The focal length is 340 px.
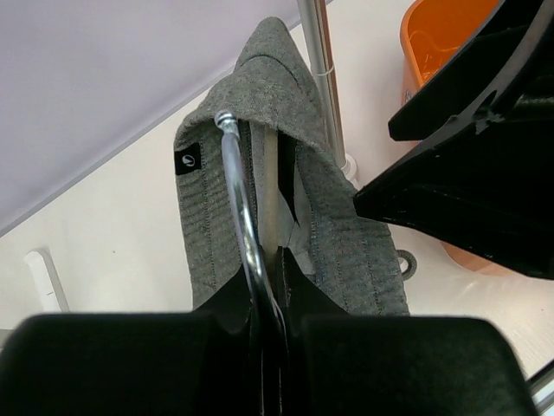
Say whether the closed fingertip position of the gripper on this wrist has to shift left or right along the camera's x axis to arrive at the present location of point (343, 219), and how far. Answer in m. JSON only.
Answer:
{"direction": "right", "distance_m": 0.039}

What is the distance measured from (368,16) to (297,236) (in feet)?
2.11

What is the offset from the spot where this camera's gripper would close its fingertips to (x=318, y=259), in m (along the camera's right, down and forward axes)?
(0.025, 0.009, 0.047)

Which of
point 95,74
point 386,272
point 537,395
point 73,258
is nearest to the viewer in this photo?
point 386,272

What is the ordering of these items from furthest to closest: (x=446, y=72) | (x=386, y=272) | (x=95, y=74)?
1. (x=95, y=74)
2. (x=386, y=272)
3. (x=446, y=72)

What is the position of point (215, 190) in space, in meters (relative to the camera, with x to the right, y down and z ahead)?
(-0.033, -0.011, 0.178)

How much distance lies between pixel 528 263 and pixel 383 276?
8.1cm

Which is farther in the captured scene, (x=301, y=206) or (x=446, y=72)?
(x=301, y=206)

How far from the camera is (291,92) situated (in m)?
0.16

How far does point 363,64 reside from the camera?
2.063 feet

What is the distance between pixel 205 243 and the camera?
0.575 ft

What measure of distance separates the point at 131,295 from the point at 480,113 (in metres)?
0.58

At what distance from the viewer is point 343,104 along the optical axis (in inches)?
23.89

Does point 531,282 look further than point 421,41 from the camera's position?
No

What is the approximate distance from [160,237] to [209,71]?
0.35 metres

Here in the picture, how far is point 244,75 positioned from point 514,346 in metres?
0.48

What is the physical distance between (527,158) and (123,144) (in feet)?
2.32

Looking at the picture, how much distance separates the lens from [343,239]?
19.3 cm

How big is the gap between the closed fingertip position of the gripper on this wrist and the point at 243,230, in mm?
50

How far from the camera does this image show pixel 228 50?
67.7cm

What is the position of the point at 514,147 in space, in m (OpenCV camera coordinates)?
(0.071, -0.019, 0.101)

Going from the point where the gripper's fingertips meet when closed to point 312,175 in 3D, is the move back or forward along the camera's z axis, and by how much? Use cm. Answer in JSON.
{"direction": "forward", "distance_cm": 3.6}

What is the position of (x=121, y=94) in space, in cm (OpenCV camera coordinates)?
(-28.7, -21.3, 61.4)

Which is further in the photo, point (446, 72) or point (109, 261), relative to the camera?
point (109, 261)

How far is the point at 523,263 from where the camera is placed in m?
0.11

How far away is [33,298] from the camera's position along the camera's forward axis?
1.958ft

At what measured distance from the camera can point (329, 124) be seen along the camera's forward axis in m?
0.41
